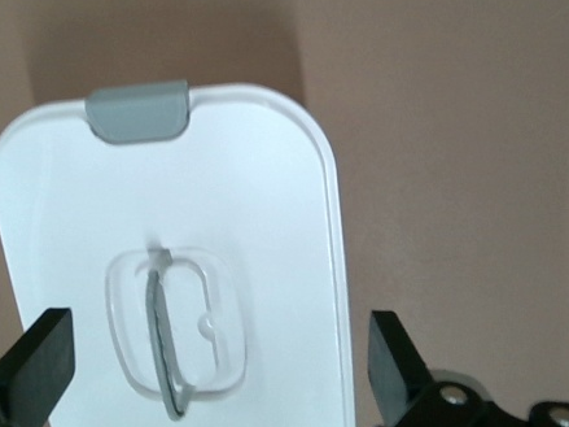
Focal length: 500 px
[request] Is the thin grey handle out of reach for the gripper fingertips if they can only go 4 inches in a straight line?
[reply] Yep.
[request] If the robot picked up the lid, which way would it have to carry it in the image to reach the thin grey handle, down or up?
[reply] Down.
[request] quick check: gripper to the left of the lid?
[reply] Nope.
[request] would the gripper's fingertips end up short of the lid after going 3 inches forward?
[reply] Yep.
